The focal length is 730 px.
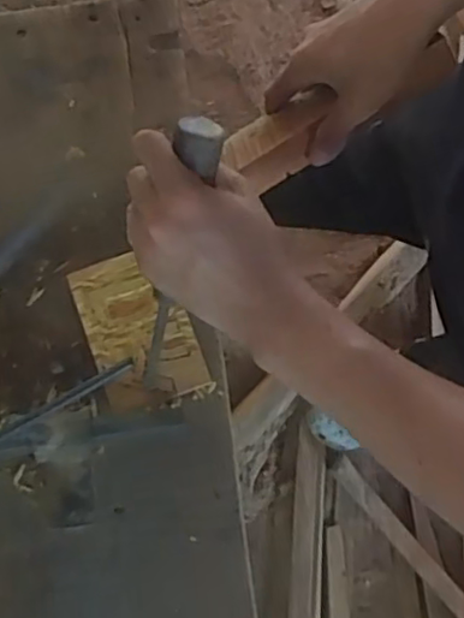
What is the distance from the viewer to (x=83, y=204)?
0.65 metres

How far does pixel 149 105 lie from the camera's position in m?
0.66

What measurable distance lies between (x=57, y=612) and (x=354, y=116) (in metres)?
0.44

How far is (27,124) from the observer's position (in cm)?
65.3

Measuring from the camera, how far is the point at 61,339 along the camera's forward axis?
0.62 metres

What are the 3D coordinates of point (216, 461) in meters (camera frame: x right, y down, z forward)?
(-0.013, 0.119, 0.608)

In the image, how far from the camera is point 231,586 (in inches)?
23.48

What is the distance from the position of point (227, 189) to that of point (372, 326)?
1001 millimetres

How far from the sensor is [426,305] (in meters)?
1.44

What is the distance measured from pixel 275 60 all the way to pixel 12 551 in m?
1.22

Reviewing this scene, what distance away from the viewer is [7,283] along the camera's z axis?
24.82 inches

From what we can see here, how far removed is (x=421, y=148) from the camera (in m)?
0.64

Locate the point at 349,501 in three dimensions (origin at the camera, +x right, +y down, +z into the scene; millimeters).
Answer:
(207, 339, 1374)

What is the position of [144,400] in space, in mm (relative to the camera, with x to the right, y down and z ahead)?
(-71, 72, 604)

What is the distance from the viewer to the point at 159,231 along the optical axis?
1.451 feet
